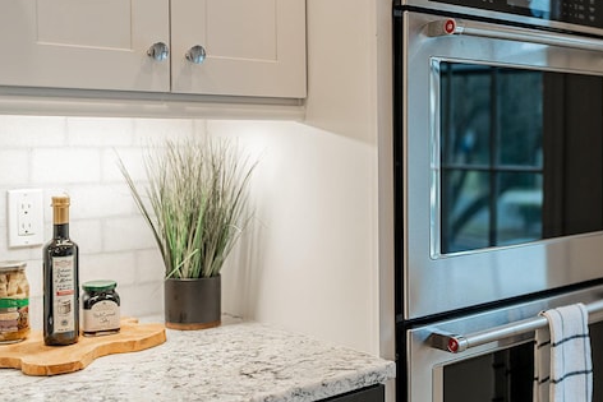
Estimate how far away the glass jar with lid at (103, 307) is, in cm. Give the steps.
Opposite edges: (101, 279), (101, 334)
Real size ~ 11.2 cm
Size in the image = 334 - 279 = 55 px
Focal length ~ 780 px
Distance = focal length * real size / size in the image = 780 * 11.2 / 55 = 158.8 cm
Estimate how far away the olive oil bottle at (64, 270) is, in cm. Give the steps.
Opposite edges: (62, 195), (61, 345)
Real size ~ 29.3 cm
Size in the image = sqrt((62 - 61)**2 + (345 - 195)**2) = 150 px
Distance = focal length * real size / size in the image = 780 * 29.3 / 150 = 152.4 cm
